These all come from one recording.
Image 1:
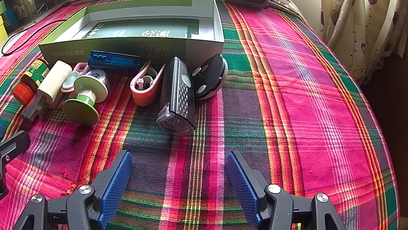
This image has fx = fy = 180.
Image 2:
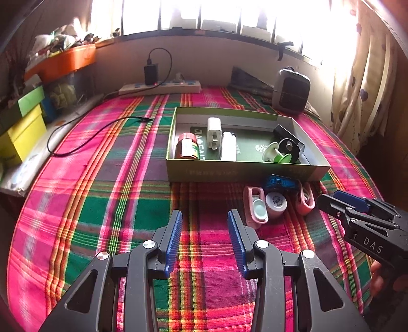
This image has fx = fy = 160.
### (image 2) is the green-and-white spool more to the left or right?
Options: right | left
right

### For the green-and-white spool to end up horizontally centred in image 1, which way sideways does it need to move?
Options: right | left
right

